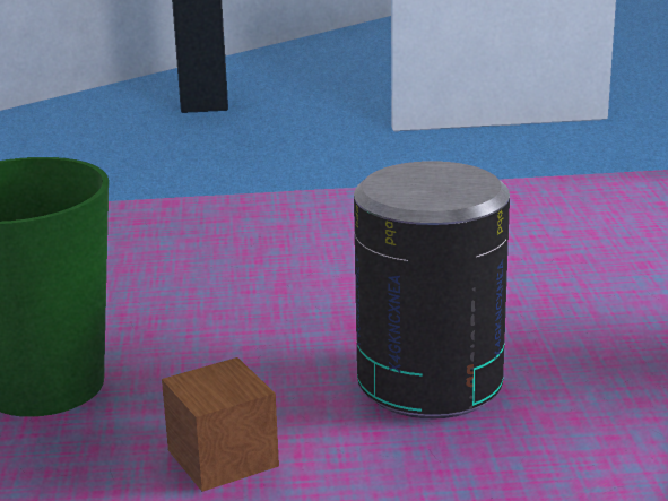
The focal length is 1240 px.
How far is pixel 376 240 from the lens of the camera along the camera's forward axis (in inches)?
22.87

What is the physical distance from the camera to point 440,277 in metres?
0.58

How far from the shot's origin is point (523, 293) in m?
0.74

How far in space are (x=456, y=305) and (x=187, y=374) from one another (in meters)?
0.13

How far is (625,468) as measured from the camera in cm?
57.0

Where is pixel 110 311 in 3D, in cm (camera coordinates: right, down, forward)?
(-13.2, 3.6, 72.6)

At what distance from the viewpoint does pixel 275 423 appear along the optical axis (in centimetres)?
56.6

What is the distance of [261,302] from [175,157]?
2.15m

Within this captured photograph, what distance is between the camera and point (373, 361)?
61.0 cm

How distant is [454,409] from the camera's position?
607 millimetres

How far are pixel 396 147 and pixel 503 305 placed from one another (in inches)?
89.50

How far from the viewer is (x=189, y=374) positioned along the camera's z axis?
577mm

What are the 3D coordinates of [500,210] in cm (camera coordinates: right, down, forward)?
(7.7, -1.8, 57.9)

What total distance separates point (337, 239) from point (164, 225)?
0.12 metres

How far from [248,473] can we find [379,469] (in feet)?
0.20

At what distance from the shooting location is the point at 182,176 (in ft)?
8.96

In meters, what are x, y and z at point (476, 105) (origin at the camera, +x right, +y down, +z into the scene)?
(0.336, -0.341, 2.955)
